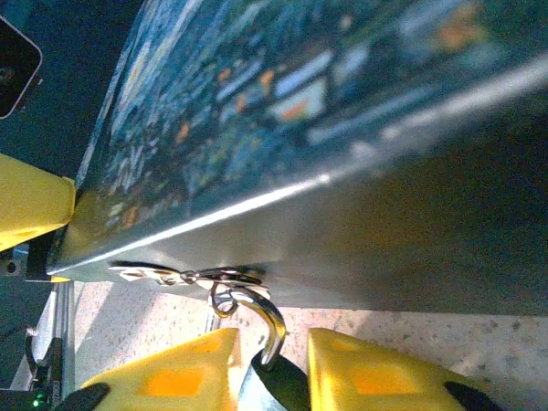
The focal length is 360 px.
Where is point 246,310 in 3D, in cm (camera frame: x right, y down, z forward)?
(-1.2, 4.5, 15.1)

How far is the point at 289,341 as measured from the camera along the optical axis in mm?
125

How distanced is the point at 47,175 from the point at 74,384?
0.28 meters

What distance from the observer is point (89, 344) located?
1.058ft

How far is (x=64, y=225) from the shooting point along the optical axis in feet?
0.39

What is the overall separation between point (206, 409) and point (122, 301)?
0.850 ft

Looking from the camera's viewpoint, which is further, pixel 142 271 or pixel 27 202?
pixel 27 202

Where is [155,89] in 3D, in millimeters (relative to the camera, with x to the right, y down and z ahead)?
(-25, -25, 76)

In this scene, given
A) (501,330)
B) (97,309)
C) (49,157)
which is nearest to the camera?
(501,330)

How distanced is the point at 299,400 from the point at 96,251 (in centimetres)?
6.2

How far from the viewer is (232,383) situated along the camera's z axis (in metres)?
0.07

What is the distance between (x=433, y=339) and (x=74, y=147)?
605 millimetres

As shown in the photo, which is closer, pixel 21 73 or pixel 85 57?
pixel 21 73

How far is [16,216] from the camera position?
109 millimetres

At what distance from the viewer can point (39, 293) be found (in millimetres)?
599

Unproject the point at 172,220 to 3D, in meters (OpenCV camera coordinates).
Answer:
(-0.014, 0.002, 0.051)

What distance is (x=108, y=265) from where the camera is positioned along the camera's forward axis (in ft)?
0.27

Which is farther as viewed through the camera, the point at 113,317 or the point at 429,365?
the point at 113,317

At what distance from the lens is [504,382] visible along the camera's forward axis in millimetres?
73

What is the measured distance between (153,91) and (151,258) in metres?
0.04

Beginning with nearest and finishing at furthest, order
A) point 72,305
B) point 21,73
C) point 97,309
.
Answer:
point 21,73
point 97,309
point 72,305

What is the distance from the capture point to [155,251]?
0.06 metres

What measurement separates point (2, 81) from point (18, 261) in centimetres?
9.7
